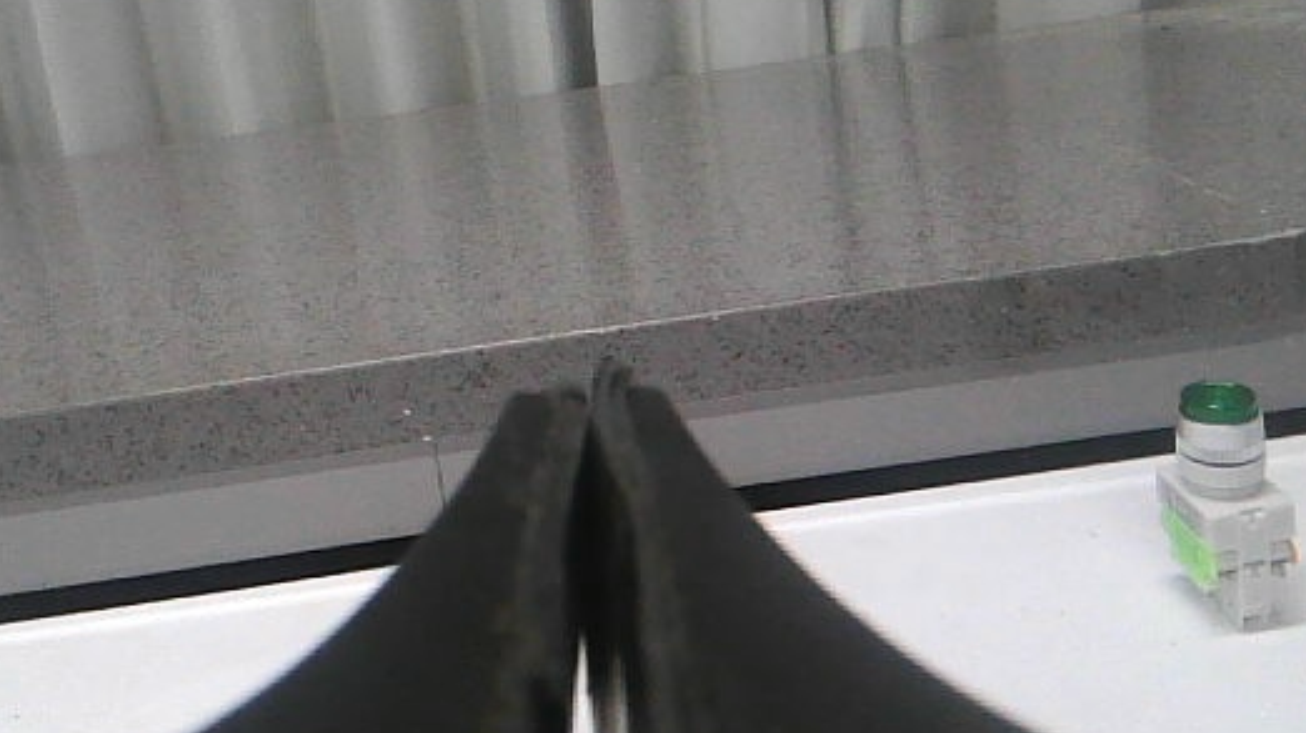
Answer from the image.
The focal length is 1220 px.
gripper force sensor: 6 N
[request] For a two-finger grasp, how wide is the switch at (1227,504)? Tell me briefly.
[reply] The switch at (1227,504) is approximately 1.6 inches in width.
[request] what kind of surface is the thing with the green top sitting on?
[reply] a smooth white surface
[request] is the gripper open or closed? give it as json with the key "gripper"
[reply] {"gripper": "closed"}
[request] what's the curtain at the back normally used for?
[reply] it's normally used to cover a window or block out light.
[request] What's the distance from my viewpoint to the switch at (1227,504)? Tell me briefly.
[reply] The switch at (1227,504) sits 16.6 inches from the camera.
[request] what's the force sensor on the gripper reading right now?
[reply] the gripper force sensor is reading 6 N.
